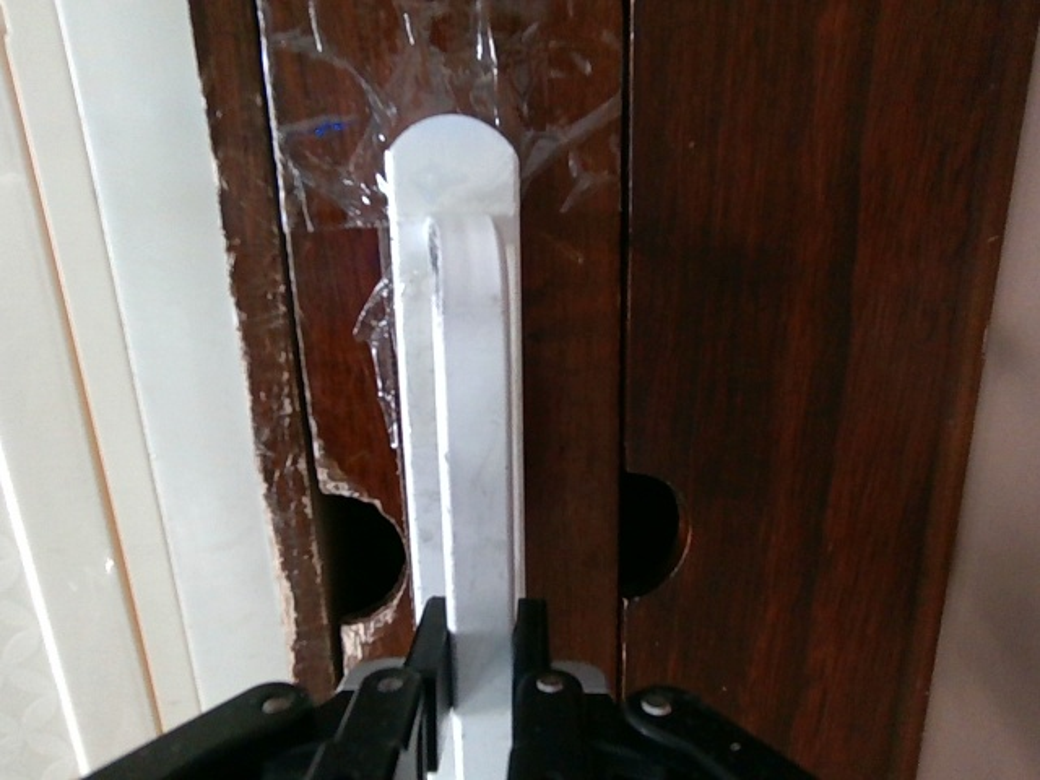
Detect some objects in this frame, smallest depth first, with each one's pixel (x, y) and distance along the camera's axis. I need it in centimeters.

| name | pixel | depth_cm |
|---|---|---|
| clear plastic tape | [538, 72] | 14.6 |
| dark wooden cabinet | [762, 239] | 17.0 |

